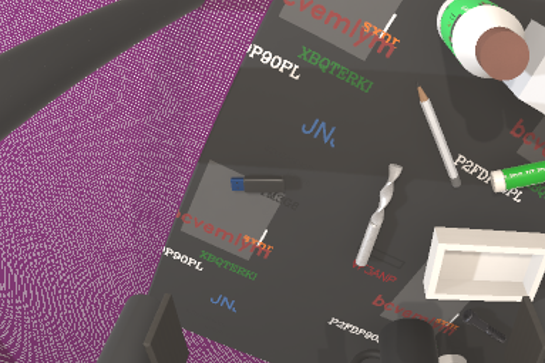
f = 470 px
Relative to the gripper, the pencil @ <438, 137> is on the right.
From the end effector fingertips to the marker @ <532, 174> it is 32.4 centimeters.
Moving straight along its axis, the tool tip reaches the level of the bottle @ <483, 37> after 18.6 centimeters.
The plug is located 30.8 centimeters from the end effector's fingertips.
Measured along the approach axis, the fingertips are short of the drill bit by 28.0 centimeters.
With the gripper as reference, the bottle @ <483, 37> sits to the right.
The horizontal offset in the image from the tool tip to the drill bit is 2.8 centimeters right.
